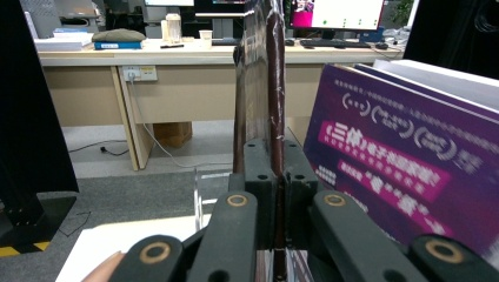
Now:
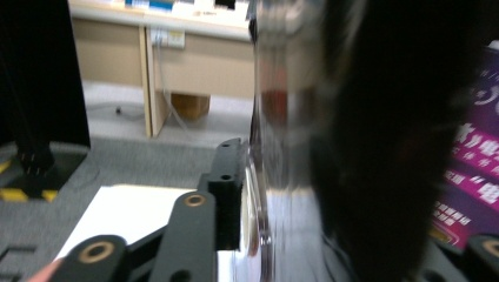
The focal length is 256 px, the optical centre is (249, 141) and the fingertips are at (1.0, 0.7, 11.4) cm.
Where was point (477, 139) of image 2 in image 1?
[365, 142]
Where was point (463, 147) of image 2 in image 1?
[358, 149]
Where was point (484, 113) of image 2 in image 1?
[366, 122]
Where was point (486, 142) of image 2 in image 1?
[370, 145]
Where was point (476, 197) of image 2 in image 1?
[370, 190]
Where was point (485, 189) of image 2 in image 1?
[374, 182]
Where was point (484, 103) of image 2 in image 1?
[365, 114]
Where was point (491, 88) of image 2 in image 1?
[366, 102]
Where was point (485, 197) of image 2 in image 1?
[375, 189]
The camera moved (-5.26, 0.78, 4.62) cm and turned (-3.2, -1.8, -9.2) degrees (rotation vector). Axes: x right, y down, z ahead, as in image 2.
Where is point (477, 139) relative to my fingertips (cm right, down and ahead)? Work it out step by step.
In image 1: (365, 142)
Lens distortion: small
Corrected for the turn = (365, 142) rotated by (3.2, 1.8, 9.2) degrees = (374, 147)
Disparity in x = 374 - 477 = -103 px
Pixels from centre = 374 - 249 = 125 px
Depth = (focal length * move right - pixels from centre * move ahead) / disparity = (256 * (-5.26) - 125 * 4.62) / (-103) = (-1346.56 - 577.5) / (-103) = -1924.06 / (-103) = 18.7 cm
Right of the camera ≈ 16.8 cm
Down from the camera ≈ -0.2 cm
Offset = (right, down, depth) - fingertips = (16.8, -0.2, 18.7) - (1.0, 0.7, 11.4) = (15.8, -0.9, 7.3) cm
Would closing now pinch that exact spot? no
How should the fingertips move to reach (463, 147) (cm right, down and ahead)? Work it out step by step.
In image 1: (358, 149)
Lens distortion: small
Corrected for the turn = (358, 149) rotated by (3.2, 1.8, 9.2) degrees = (366, 153)
Disparity in x = 366 - 463 = -97 px
Pixels from centre = 366 - 249 = 117 px
Depth = (focal length * move right - pixels from centre * move ahead) / disparity = (256 * (-5.26) - 117 * 4.62) / (-97) = (-1346.56 - 540.54) / (-97) = -1887.1 / (-97) = 19.5 cm
Right of the camera ≈ 16.5 cm
Down from the camera ≈ 0.5 cm
Offset = (right, down, depth) - fingertips = (16.5, 0.5, 19.5) - (1.0, 0.7, 11.4) = (15.5, -0.2, 8.1) cm
Would closing now pinch that exact spot? no
